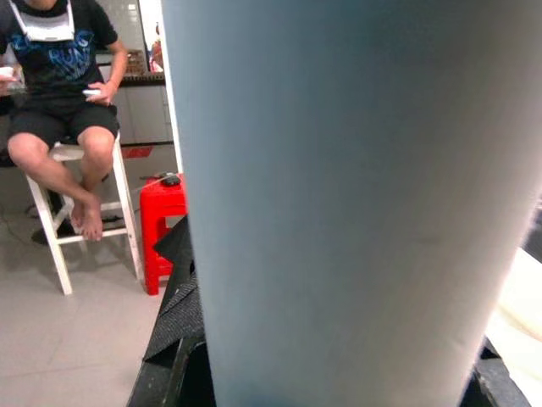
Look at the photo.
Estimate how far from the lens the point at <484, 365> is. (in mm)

64 millimeters

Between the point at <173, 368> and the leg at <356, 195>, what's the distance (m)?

0.046 meters

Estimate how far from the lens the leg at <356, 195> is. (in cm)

4.4 centimeters

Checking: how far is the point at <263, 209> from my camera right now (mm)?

48 millimeters

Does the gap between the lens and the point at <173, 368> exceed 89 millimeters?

nope

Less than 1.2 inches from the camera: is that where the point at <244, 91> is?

nope

